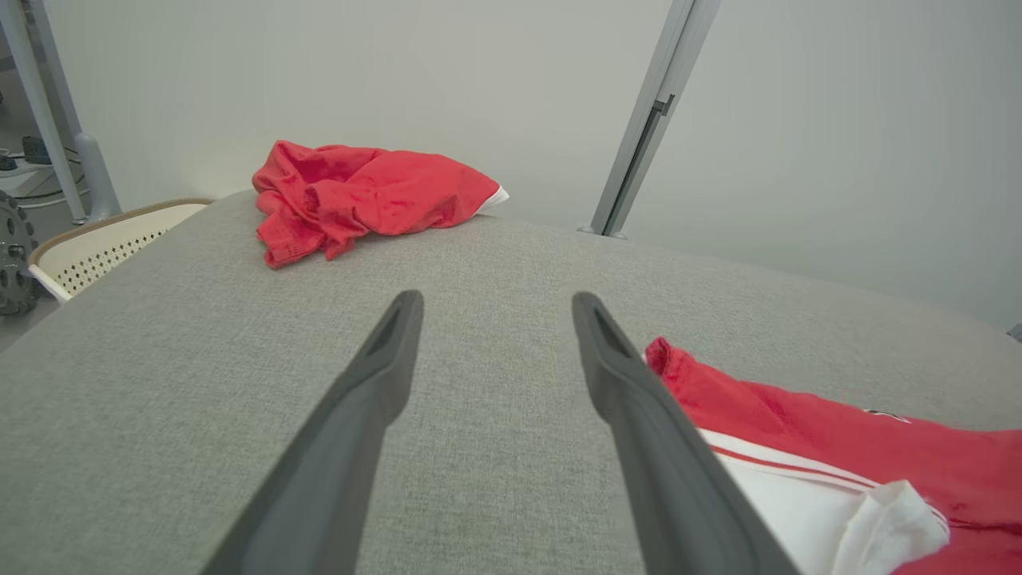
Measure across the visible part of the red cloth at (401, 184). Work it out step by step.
Actual size ≈ 22.5 cm
Edge pixels: (258, 207), (479, 172)
Size in the image = √((479 - 258)² + (207 - 172)²) = 224 px
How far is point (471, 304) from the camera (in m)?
0.31
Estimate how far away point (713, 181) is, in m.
0.73
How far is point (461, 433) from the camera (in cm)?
21.9
